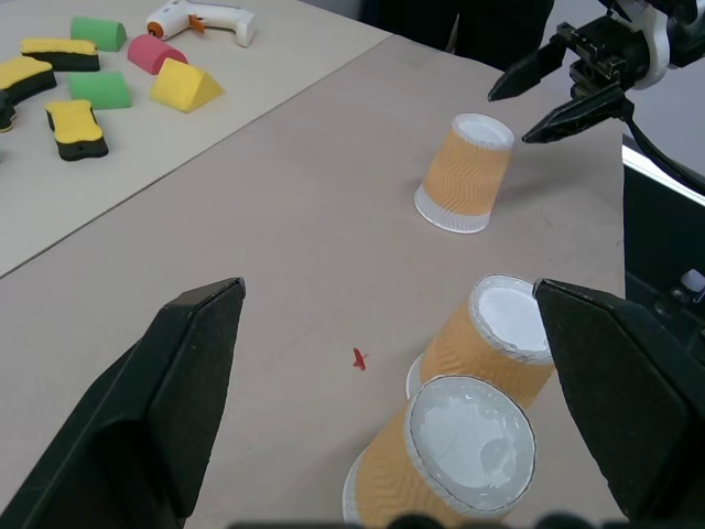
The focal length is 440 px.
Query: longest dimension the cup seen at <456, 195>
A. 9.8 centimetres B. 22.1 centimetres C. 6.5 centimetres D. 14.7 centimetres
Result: A.
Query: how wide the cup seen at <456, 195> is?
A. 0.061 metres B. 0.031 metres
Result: A.
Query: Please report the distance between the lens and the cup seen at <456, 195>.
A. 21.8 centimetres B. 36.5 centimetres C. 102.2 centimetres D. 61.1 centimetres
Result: B.
